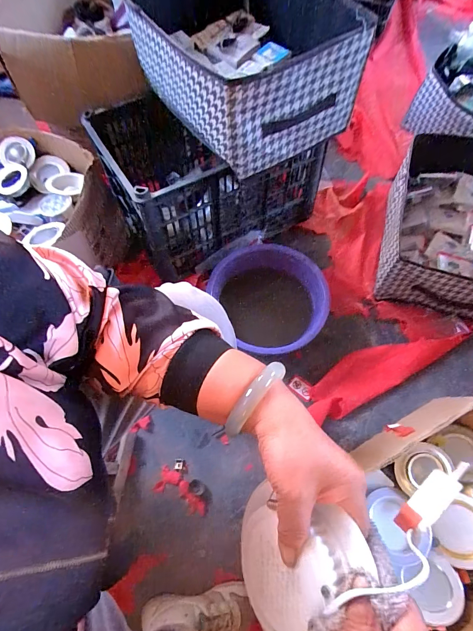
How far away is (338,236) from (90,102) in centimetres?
78.4

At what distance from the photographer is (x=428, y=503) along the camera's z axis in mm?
272

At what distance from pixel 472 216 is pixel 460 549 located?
0.82 m

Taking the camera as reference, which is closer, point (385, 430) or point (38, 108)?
point (385, 430)

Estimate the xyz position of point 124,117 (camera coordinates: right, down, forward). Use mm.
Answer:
(-307, -526, 950)

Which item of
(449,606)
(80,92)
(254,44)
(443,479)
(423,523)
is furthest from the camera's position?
(80,92)

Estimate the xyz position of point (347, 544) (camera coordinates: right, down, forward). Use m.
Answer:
(0.078, 0.163, 0.218)

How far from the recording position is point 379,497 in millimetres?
471

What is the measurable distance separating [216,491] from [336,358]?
431mm

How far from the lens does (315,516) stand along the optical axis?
236 mm

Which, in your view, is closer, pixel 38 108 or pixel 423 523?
pixel 423 523

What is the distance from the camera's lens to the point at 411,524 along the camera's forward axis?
259 millimetres

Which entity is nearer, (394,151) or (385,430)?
(385,430)

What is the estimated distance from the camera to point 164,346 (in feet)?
0.90

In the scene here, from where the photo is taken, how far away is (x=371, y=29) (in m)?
0.60

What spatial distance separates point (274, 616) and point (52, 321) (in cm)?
28.0

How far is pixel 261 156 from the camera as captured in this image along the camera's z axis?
68.4 cm

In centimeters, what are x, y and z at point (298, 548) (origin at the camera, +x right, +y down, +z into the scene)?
(4.4, 16.7, 21.8)

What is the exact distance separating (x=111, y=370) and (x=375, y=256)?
2.924 feet

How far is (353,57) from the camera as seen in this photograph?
0.62 meters

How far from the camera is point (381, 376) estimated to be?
824mm

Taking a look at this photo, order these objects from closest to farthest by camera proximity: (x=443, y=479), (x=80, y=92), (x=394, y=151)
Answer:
1. (x=443, y=479)
2. (x=80, y=92)
3. (x=394, y=151)

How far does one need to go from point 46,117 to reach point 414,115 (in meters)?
1.14
